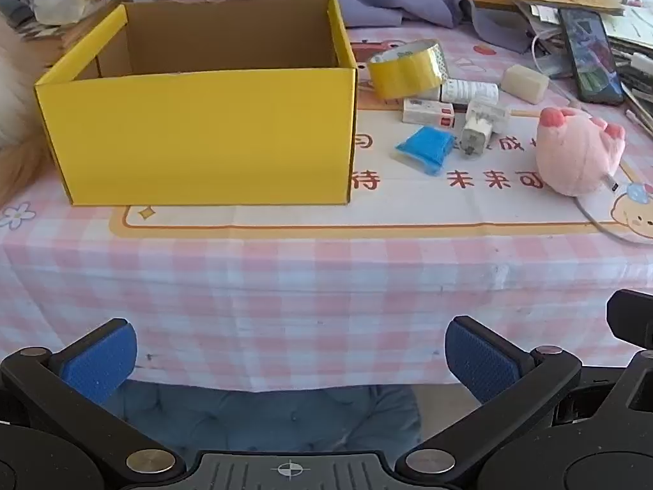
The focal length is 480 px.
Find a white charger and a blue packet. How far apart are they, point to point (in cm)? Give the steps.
White charger: pixel (478, 129), depth ≈ 43.1 cm
Blue packet: pixel (424, 148), depth ≈ 42.3 cm
Offset across the image ≈ 6.2 cm
Depth offset = 43.1 - 42.3 = 0.8 cm
Straight-line distance = √(offset across the image² + depth offset²) = √(6.2² + 0.8²) = 6.3 cm
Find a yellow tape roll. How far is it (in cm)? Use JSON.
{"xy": [408, 69], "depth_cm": 48.0}
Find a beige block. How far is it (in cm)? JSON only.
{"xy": [526, 83], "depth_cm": 53.0}
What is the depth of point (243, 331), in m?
0.391
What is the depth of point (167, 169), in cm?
36.1
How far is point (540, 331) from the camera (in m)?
0.383
